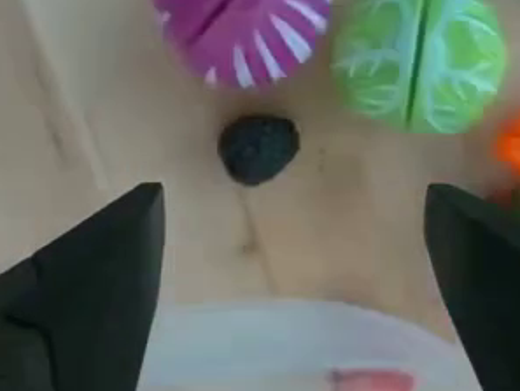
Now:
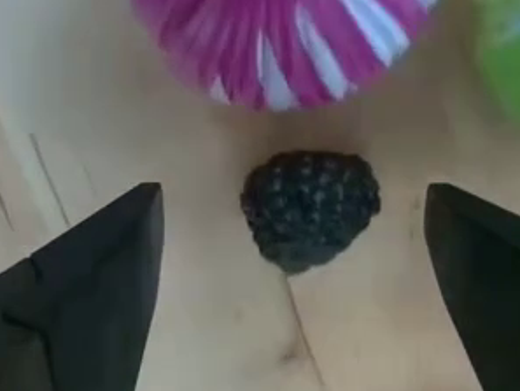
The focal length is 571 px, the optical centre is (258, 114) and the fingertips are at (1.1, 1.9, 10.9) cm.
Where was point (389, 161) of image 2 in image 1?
[305, 121]
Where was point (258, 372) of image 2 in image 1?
[226, 258]
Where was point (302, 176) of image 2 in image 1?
[256, 126]
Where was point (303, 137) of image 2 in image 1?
[257, 104]
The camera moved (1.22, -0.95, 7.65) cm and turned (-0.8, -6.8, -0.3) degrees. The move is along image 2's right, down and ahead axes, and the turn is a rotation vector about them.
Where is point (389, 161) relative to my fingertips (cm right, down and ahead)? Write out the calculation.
In image 1: (305, 121)
Lens distortion: small
With the camera's turn undone = (305, 121) rotated by (0.8, 6.8, 0.3) degrees = (374, 113)
Disparity in y = 113 - 161 = -48 px
Pixels from centre = 113 - 114 = -1 px
Depth = (focal length * move down - pixels from centre * move ahead) / disparity = (571 * (-0.95) - (-1) * 7.65) / (-48) = (-542.45 - (-7.65)) / (-48) = -534.8 / (-48) = 11.1 cm
Right of the camera = (x - centre x) * depth / focal length = (389 - 258) * 11.1 / 571 = 2.5 cm
Down from the camera = (y - centre y) * depth / focal length = (161 - 114) * 11.1 / 571 = 0.9 cm
From the fingertips = (right, down, depth) - fingertips = (2.5, 0.9, 11.1) - (1.1, 1.9, 10.9) = (1.4, -1.0, 0.2) cm
Between the fingers? maybe
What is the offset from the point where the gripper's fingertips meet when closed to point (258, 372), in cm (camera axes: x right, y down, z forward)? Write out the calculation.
In image 1: (226, 258)
Lens distortion: small
With the camera's turn undone = (226, 258) rotated by (0.8, 6.8, 0.3) degrees = (293, 250)
Disparity in y = 250 - 372 = -122 px
Pixels from centre = 250 - 114 = 136 px
Depth = (focal length * move down - pixels from centre * move ahead) / disparity = (571 * (-0.95) - 136 * 7.65) / (-122) = (-542.45 - 1040.4) / (-122) = -1582.85 / (-122) = 13.0 cm
Right of the camera = (x - centre x) * depth / focal length = (258 - 258) * 13.0 / 571 = 0.0 cm
Down from the camera = (y - centre y) * depth / focal length = (372 - 114) * 13.0 / 571 = 5.9 cm
From the fingertips = (right, down, depth) - fingertips = (0.0, 5.9, 13.0) - (1.1, 1.9, 10.9) = (-1.1, 4.0, 2.1) cm
Between the fingers? no
